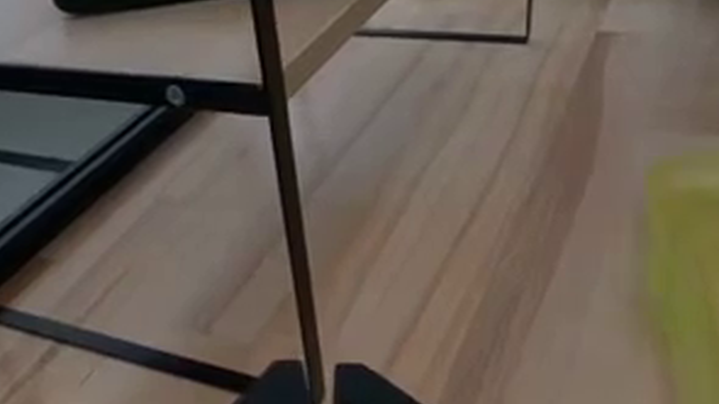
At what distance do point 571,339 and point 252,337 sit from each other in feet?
0.48

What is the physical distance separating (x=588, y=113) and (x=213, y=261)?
267 mm

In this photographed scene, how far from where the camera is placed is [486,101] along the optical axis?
1.853 ft

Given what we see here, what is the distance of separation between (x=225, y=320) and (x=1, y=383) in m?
0.11

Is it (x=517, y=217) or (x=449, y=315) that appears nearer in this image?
(x=449, y=315)

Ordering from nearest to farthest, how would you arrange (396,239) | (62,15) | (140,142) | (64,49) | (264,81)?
(264,81)
(64,49)
(62,15)
(396,239)
(140,142)

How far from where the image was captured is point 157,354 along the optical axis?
37.0 cm

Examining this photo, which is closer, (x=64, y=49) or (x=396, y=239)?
(x=64, y=49)

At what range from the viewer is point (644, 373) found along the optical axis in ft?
1.13

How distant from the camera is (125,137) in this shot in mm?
528

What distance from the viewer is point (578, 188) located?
0.47 meters

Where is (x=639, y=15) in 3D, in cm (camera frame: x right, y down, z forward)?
(21.6, -14.4, 66.3)

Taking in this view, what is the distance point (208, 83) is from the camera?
0.26 m

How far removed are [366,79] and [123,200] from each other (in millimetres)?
217

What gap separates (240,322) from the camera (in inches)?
15.23

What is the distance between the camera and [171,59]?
27.6 cm

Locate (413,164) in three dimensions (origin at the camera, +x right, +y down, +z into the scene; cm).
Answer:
(3.1, -2.3, 50.4)

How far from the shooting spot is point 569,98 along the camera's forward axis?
558 millimetres

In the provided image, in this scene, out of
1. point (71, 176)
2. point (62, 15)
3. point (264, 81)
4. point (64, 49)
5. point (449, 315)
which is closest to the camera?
point (264, 81)

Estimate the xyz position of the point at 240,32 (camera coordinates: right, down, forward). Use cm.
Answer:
(-4.3, -6.0, 28.5)

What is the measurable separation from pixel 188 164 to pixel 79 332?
0.550 feet

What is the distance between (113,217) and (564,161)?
0.901ft
